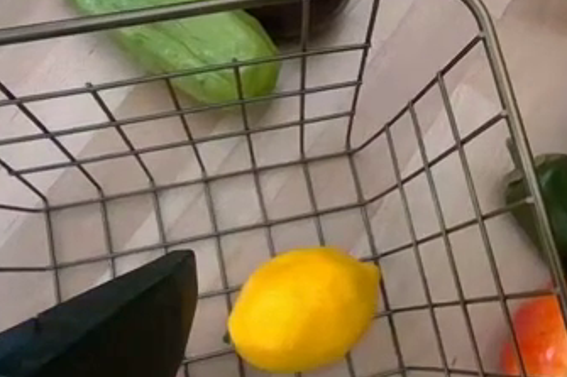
Question: Please report the left/right offset of the lemon at pixel [302, 311] from the gripper. Report lengths in cm.
Answer: Left by 3.0 cm.

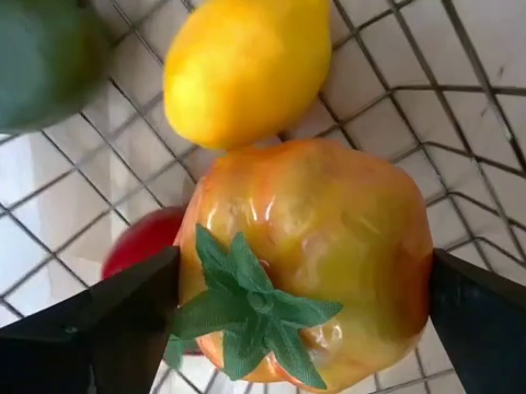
Question: Please report the left/right offset of the lemon from the gripper. Report lengths in cm.
Answer: Left by 2.0 cm.

